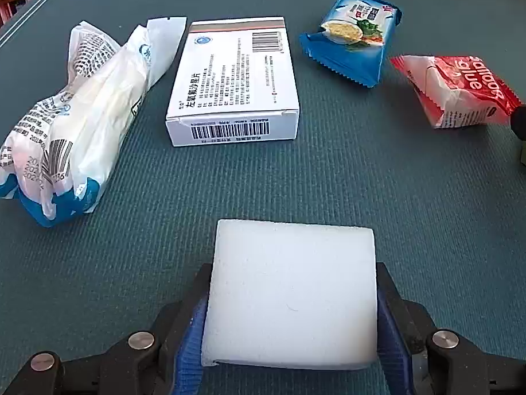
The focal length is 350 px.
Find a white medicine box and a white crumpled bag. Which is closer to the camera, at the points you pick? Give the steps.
White medicine box: pixel (236, 80), depth: about 17.3 cm
White crumpled bag: pixel (76, 120), depth: about 12.3 cm
Depths: 12.3 < 17.3
Closer to the camera: white crumpled bag
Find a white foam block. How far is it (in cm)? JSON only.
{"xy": [293, 286], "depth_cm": 9.9}
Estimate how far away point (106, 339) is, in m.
0.109
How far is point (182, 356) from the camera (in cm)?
7.4
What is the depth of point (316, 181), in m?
0.160
